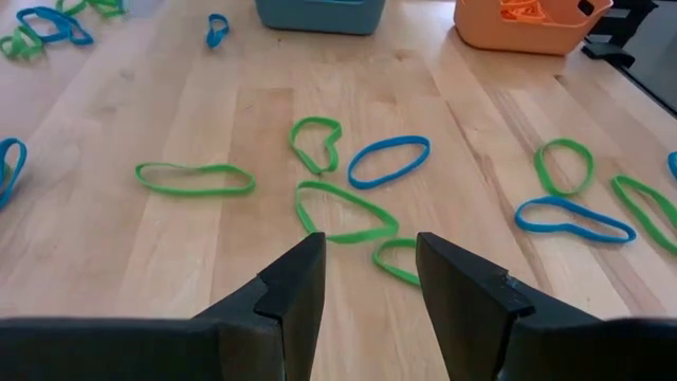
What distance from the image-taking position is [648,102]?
35.0 centimetres

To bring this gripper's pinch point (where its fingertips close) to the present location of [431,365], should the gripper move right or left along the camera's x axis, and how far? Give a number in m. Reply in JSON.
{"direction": "right", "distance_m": 0.034}

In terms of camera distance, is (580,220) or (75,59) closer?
(580,220)

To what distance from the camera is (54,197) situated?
0.695ft

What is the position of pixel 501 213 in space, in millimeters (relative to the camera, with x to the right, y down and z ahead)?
(110, 13, 234)

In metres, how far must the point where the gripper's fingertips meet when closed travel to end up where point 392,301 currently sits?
0.088

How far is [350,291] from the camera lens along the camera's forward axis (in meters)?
0.188

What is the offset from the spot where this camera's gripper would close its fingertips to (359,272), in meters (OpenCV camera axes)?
(0.000, 0.026, 0.086)

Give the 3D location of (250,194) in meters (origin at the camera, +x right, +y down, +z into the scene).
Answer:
(-0.060, 0.000, 0.226)

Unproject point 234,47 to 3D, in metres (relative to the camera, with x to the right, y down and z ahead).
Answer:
(-0.110, -0.151, 0.350)

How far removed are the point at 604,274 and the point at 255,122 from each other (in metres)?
0.263

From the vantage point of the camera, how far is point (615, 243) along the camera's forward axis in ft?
0.736

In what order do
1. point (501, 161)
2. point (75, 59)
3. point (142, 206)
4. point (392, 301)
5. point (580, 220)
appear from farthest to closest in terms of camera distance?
point (75, 59) → point (501, 161) → point (580, 220) → point (142, 206) → point (392, 301)

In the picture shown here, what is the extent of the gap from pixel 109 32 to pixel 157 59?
80 millimetres

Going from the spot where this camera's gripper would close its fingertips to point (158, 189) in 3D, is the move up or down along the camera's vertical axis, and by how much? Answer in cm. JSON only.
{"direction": "up", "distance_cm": 2.2}

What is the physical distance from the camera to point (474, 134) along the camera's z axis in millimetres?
289

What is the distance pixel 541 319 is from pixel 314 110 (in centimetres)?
25.8

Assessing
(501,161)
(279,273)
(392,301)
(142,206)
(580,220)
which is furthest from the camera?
(501,161)

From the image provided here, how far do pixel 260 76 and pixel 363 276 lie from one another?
0.218 meters

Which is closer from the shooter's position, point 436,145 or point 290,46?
point 436,145

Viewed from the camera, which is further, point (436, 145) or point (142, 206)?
point (436, 145)

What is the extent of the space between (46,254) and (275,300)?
194 millimetres

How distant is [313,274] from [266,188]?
0.519 feet

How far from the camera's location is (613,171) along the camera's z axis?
0.273 m

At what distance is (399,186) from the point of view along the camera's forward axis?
9.52 inches

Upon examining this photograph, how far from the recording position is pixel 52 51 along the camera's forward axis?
31.8cm

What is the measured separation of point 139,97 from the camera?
0.930 feet
